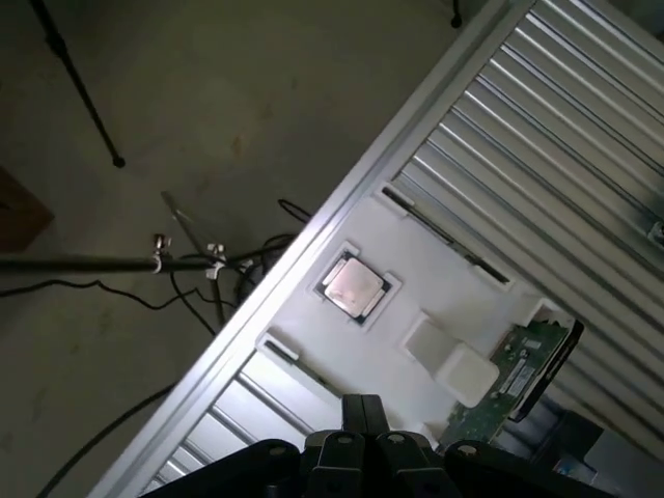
Compute the depth of the white tray at 436,275 in camera coordinates. Use meters. Round it.
=> Approx. 0.4 m.
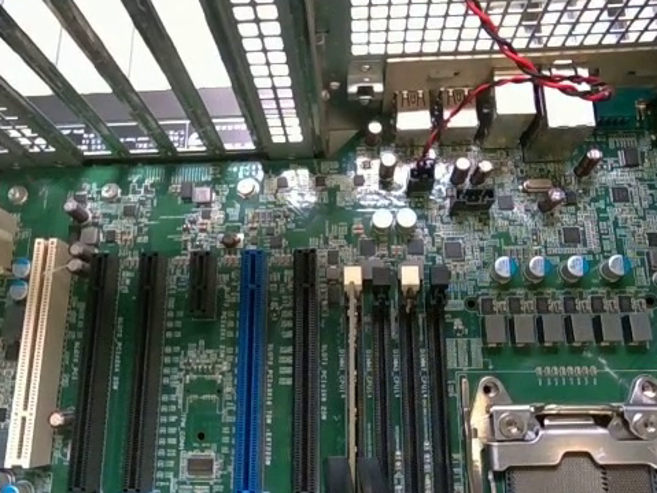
Compute the depth of pixel 51,464 in camera coordinates. Use meters. Round it.
=> Approx. 0.2 m.
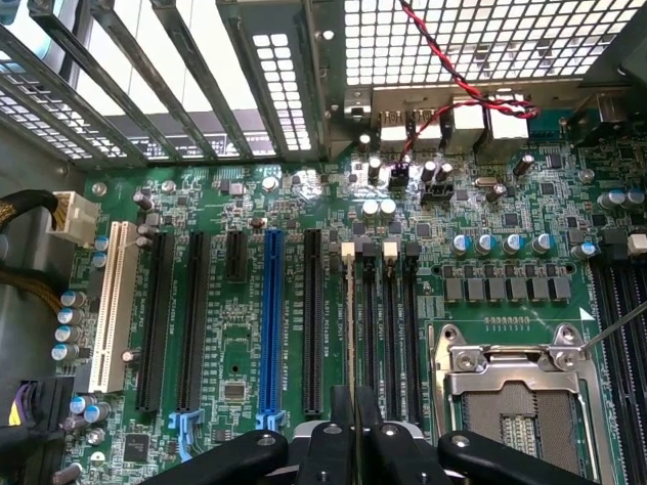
Compute the depth of pixel 369,63 in camera coordinates. Use meters. Round it.
=> Approx. 0.2 m.
